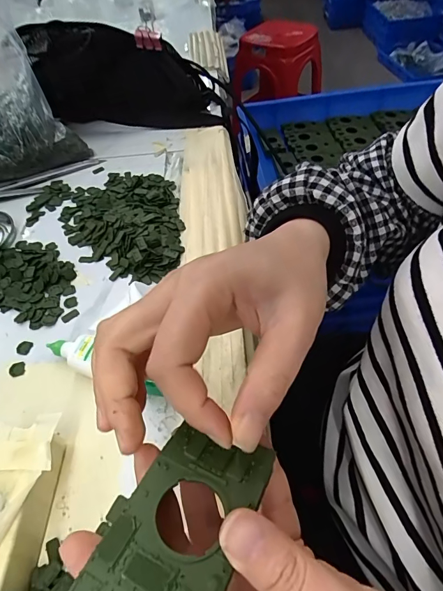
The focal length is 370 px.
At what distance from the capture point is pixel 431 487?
0.210 meters

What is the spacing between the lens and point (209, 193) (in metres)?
0.396

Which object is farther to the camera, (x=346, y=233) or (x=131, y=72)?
(x=131, y=72)

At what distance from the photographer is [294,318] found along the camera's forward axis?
0.166 meters

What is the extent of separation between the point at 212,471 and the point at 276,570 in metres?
0.042

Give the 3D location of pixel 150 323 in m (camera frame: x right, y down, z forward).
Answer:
(-0.032, 0.013, 0.169)

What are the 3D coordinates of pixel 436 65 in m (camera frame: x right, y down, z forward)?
(1.265, -1.351, 2.182)

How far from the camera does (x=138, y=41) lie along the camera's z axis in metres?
0.458

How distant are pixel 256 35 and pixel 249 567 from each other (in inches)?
80.57

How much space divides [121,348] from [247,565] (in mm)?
94

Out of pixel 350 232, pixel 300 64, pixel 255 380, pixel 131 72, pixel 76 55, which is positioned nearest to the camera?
pixel 255 380

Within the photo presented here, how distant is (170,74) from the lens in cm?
49.9

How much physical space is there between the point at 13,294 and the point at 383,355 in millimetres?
306

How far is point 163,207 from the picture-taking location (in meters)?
0.380

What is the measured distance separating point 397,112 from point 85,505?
97.7cm

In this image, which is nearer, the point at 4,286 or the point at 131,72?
the point at 4,286

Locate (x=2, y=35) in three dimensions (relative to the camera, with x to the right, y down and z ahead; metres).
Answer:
(-0.241, -0.287, 0.410)

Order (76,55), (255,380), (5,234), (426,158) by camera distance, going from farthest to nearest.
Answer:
(76,55) → (5,234) → (426,158) → (255,380)

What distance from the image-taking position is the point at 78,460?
23.7 cm

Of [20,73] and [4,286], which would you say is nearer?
[4,286]

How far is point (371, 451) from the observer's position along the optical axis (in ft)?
0.938

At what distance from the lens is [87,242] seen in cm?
36.1

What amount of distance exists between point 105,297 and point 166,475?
0.646 ft
